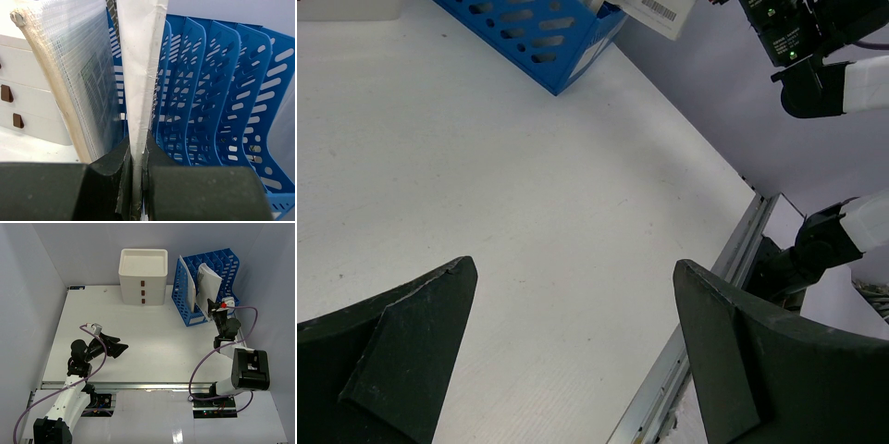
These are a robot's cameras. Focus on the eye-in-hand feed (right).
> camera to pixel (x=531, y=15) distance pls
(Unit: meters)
0.482 m
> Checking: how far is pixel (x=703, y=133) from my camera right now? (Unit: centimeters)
80.8 cm
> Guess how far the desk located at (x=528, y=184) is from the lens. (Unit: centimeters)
42.3 cm
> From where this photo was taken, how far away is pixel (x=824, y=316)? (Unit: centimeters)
62.1 cm
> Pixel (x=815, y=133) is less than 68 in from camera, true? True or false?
True
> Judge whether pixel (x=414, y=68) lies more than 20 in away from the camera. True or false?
False
